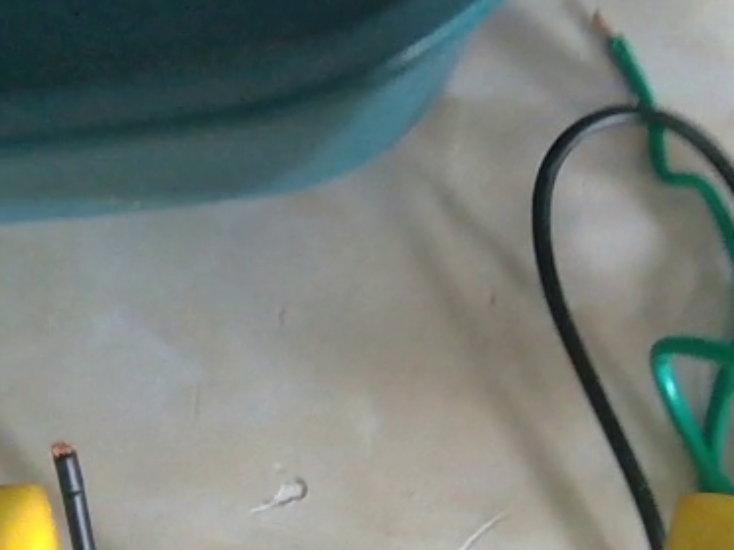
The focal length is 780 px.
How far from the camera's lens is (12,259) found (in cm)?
14.0

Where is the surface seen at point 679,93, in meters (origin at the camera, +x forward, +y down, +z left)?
(0.144, -0.034, -0.058)

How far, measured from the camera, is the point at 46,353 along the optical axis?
13.6cm

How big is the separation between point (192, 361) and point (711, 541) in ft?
0.281

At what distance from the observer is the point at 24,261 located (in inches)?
5.49

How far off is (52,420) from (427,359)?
6.6cm

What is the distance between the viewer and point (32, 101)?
7.7 cm

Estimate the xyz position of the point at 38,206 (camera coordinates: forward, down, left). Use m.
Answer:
(0.123, -0.011, 0.053)

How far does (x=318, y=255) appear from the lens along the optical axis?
0.139 metres

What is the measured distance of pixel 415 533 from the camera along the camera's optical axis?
0.129 meters

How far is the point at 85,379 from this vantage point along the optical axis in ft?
0.443

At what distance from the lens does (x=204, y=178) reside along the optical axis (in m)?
0.114

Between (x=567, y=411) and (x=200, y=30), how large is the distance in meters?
0.096

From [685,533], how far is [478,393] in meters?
0.048
